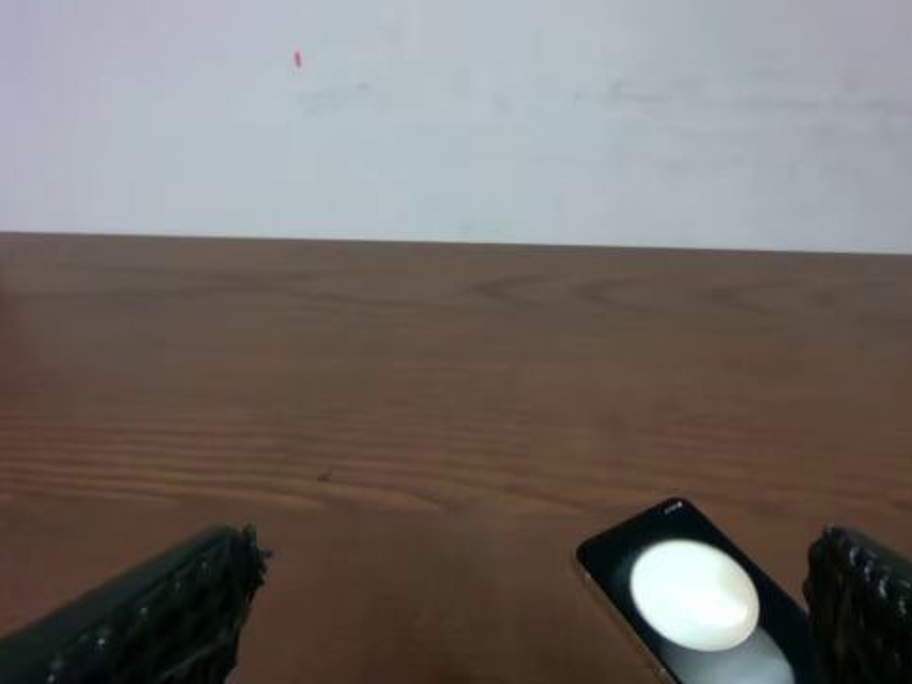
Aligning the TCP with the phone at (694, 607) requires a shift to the right.
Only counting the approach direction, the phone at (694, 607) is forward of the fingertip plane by 11.8cm.
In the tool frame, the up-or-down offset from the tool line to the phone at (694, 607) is 14.7cm down.
